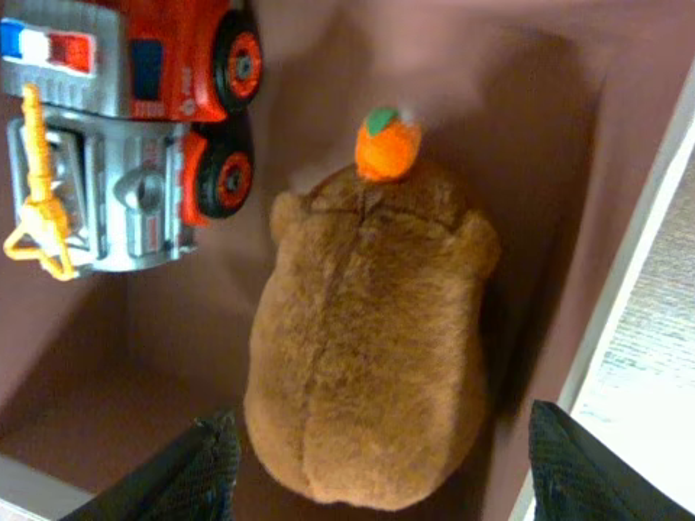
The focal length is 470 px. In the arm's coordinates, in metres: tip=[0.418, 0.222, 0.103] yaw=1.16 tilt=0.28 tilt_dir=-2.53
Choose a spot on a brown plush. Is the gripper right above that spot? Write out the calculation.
Brown plush: at (367, 395)
Spot straight below the gripper: (404, 346)
Gap right in the picture ~ -0.009 m
Gap up in the picture ~ -0.014 m
Picture right, in the arm's axes = (cos(yaw), sin(yaw)) = (cos(1.16), sin(1.16)) = (0.399, 0.917)
Picture up, in the arm's axes = (-sin(yaw), cos(yaw)) = (-0.917, 0.399)
Move = gap right * picture right + gap up * picture up = -0.009 * (0.399, 0.917) + (-0.014) * (-0.917, 0.399) = (0.009, -0.014) m
Goal = tip + move = (0.418, 0.222) + (0.009, -0.014) = (0.427, 0.208) m
Distance to move = sqrt(0.009**2 + (-0.014)**2) = 0.017 m
Lined up (within 0.02 m)? 0.017 < 0.02, so yes
